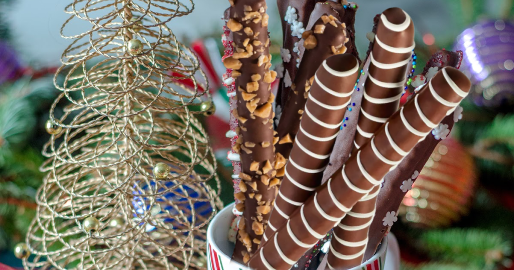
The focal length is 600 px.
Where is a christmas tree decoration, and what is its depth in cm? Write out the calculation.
Pixel: (440, 187)
Edges: (416, 226), (465, 149)
Span in the image = √((465 − 416)² + (226 − 149)²) = 91 px
Actual span ≈ 7.5 cm
Distance from the camera = focal length × actual span ÷ span in the image = 600 × 7.5 ÷ 91 = 49.5 cm
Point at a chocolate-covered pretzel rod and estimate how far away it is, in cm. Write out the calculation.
Pixel: (375, 117)
Edges: (346, 267), (397, 7)
Span in the image = √((397 − 346)² + (267 − 7)²) = 265 px
Actual span ≈ 10.1 cm
Distance from the camera = focal length × actual span ÷ span in the image = 600 × 10.1 ÷ 265 = 22.9 cm
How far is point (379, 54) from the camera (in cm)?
22.2
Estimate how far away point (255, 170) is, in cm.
27.5
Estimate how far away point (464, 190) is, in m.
0.502
